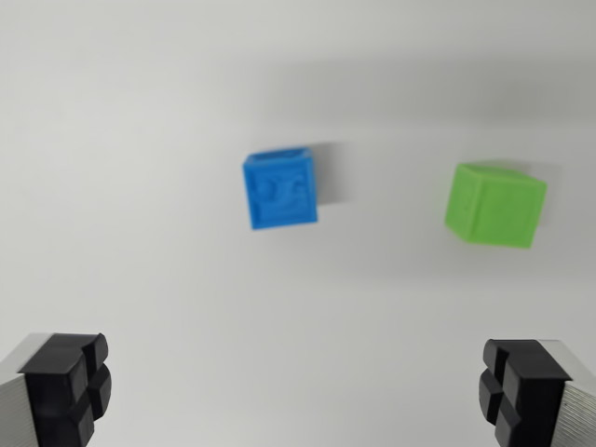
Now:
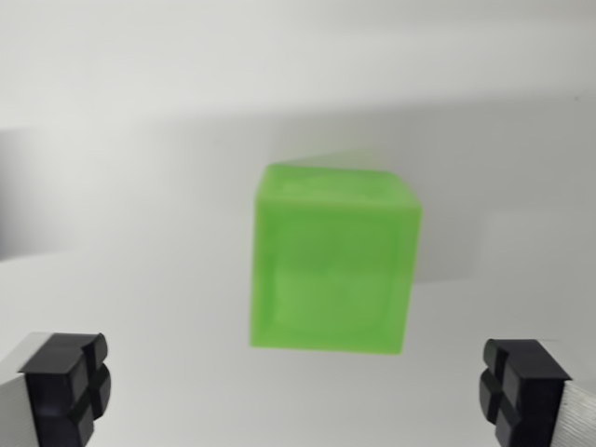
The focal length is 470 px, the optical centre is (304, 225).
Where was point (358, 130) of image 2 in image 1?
[502, 150]
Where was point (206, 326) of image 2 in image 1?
[412, 243]
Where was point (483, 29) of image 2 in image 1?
[563, 108]
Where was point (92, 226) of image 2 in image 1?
[368, 189]
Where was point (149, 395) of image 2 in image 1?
[377, 279]
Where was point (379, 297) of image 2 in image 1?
[524, 220]
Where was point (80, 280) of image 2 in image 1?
[356, 216]
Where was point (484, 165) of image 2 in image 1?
[558, 170]
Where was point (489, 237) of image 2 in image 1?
[557, 204]
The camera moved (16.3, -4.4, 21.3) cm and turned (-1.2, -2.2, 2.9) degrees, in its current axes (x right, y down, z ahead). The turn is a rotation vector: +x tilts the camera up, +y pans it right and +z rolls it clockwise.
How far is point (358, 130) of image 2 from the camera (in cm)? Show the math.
In image 1: (502, 150)
Lens distortion: small
With the camera's turn undone = (502, 150) rotated by (1.2, 2.2, -2.9) degrees = (520, 128)
Shift in x = 520 - 358 = 162 px
Pixels from centre = 520 - 304 = 216 px
Depth = (focal length * move right - pixels from centre * move ahead) / shift = (470 * 16.3 - 216 * 21.3) / 162 = (7661 - 4600.8) / 162 = 3060.2 / 162 = 18.9 cm
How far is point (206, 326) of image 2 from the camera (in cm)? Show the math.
In image 1: (412, 243)
Lens distortion: small
With the camera's turn undone = (412, 243) rotated by (1.2, 2.2, -2.9) degrees = (432, 227)
Shift in x = 432 - 206 = 226 px
Pixels from centre = 432 - 304 = 128 px
Depth = (focal length * move right - pixels from centre * move ahead) / shift = (470 * 16.3 - 128 * 21.3) / 226 = (7661 - 2726.4) / 226 = 4934.6 / 226 = 21.8 cm
